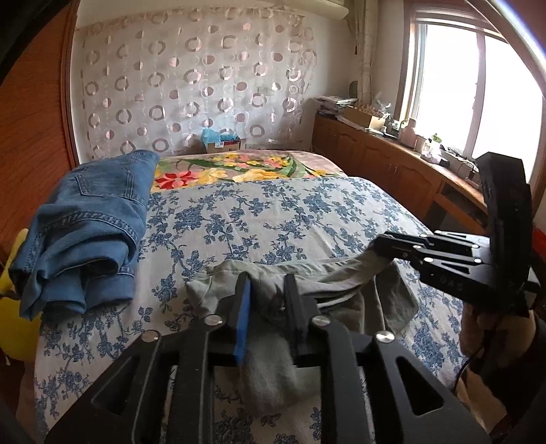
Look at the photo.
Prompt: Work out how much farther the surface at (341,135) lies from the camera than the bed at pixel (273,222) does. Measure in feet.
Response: ~4.4 feet.

